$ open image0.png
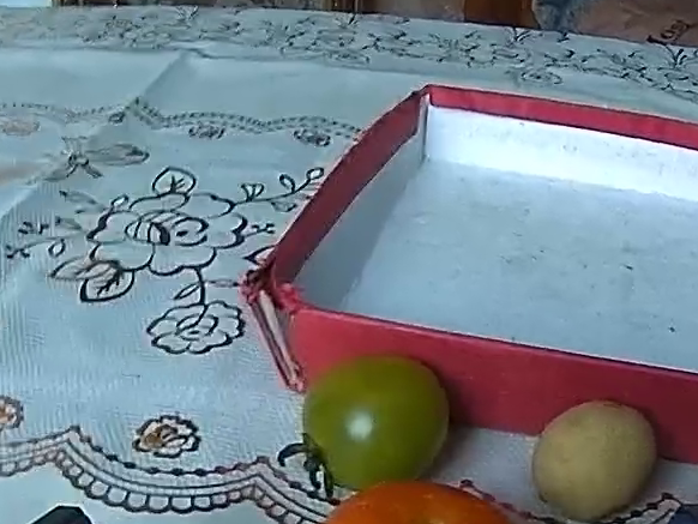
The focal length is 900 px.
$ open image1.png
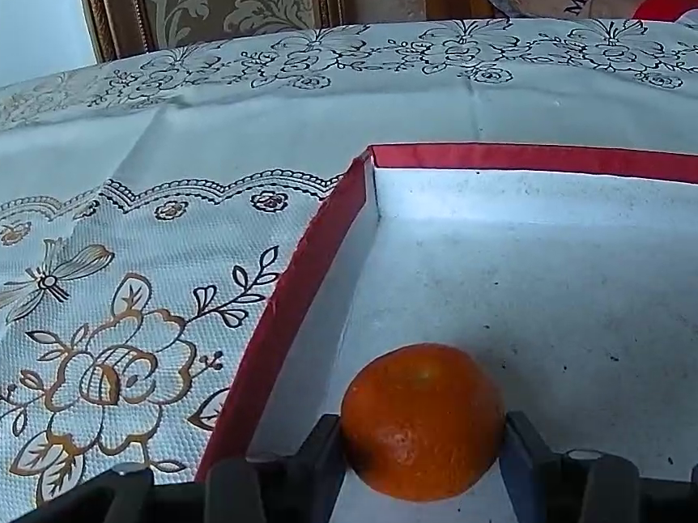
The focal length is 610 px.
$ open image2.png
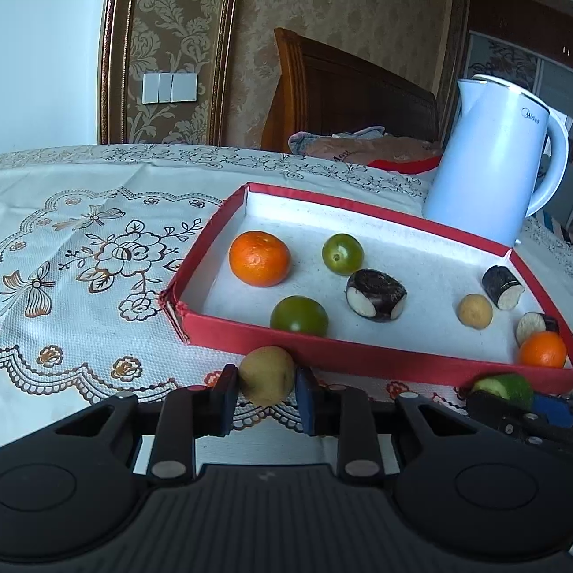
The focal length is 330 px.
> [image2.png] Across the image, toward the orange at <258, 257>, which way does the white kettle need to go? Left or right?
left
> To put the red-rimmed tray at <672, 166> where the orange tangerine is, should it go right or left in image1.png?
left
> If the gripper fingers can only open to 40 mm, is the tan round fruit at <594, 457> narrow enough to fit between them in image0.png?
yes
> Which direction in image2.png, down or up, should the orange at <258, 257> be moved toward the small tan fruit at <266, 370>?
down
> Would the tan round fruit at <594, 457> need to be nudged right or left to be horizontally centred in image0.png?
left
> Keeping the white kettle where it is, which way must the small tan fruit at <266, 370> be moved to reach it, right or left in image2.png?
right
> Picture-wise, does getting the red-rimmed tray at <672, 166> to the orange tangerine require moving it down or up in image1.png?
down
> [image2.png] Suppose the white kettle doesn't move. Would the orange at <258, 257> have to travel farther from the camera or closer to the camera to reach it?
farther
